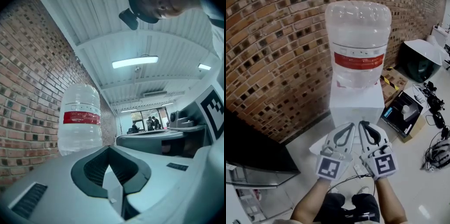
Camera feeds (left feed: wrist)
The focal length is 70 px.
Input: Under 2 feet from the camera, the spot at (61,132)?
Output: Yes.
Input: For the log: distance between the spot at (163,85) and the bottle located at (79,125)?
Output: 13.7 feet.
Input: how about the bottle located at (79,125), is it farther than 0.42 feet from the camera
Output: Yes.
